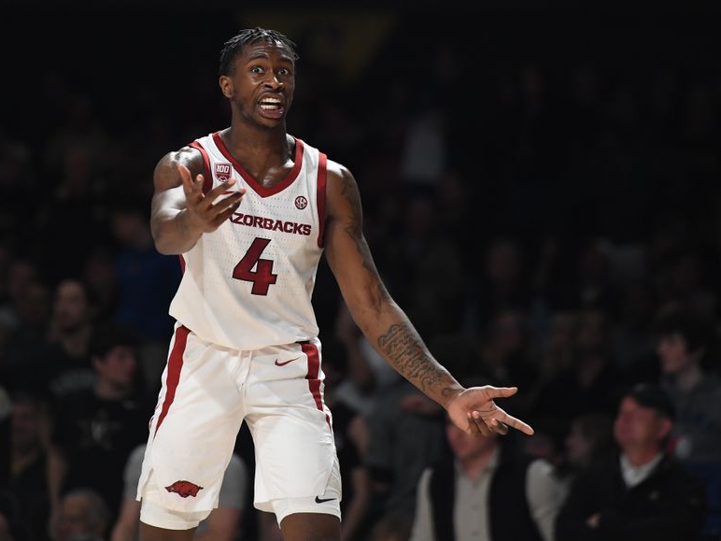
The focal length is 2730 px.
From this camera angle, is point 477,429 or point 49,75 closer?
point 477,429

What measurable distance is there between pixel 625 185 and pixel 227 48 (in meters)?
13.6

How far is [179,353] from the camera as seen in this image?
1034 cm

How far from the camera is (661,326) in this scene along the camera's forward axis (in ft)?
54.3

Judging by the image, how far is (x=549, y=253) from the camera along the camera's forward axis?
22.2 m

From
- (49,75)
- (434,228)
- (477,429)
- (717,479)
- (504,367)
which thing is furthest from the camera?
(49,75)

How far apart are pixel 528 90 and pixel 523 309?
363cm

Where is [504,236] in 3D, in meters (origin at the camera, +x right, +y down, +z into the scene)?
(1.24, -0.29, 23.50)

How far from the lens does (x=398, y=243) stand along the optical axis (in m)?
23.1

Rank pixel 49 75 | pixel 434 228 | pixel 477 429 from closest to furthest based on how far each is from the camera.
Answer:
pixel 477 429 < pixel 434 228 < pixel 49 75

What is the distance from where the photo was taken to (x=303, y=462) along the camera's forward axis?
9.97 m

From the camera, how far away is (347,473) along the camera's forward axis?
16094 mm

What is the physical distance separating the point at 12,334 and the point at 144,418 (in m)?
4.64

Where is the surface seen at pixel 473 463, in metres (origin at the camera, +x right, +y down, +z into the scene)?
(0.61, 1.04, 14.75)

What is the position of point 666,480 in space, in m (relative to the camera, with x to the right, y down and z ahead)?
(1.59, 1.09, 14.18)

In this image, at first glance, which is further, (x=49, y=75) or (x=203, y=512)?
(x=49, y=75)

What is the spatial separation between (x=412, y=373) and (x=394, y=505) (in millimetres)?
5594

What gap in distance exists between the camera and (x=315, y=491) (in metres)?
9.94

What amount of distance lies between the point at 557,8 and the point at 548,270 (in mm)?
7874

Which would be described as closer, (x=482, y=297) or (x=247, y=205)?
(x=247, y=205)

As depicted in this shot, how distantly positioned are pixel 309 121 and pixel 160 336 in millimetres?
6928

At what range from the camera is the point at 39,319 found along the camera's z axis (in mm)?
20861

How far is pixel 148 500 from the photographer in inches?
401
